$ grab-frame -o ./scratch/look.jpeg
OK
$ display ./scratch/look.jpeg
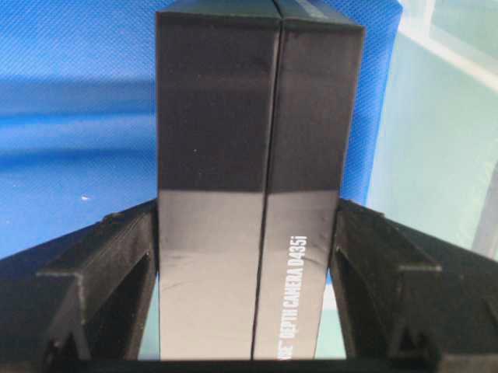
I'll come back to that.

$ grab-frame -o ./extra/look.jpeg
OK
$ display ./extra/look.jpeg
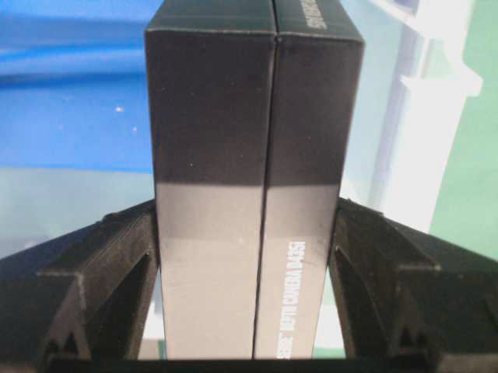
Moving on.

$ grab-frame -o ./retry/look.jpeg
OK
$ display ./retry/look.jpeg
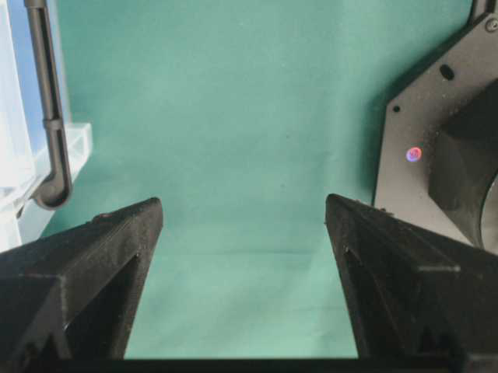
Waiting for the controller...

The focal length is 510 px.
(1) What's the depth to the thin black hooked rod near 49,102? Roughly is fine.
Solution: 0.26m.
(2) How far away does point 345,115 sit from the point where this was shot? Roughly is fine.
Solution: 0.37m.
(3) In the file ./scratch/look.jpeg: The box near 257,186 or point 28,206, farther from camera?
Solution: Point 28,206.
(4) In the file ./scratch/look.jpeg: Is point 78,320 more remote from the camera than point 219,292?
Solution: No.
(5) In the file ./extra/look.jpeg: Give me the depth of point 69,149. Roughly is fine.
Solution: 0.35m.
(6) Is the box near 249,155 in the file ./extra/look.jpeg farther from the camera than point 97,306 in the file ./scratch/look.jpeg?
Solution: Yes.
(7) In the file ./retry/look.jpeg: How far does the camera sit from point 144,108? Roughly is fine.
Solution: 0.36m.
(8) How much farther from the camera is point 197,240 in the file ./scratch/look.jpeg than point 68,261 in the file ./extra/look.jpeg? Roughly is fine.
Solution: 0.05m.
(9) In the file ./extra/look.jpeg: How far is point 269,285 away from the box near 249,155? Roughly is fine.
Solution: 0.05m.
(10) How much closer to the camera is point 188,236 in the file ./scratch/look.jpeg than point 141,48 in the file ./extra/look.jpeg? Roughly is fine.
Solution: 0.17m.
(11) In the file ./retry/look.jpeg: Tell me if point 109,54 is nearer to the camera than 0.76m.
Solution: Yes.
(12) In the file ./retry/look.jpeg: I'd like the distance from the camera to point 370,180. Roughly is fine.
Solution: 0.39m.
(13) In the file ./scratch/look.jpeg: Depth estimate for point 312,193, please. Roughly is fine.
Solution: 0.14m.
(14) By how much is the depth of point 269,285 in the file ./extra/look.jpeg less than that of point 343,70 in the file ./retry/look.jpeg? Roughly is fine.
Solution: 0.20m.
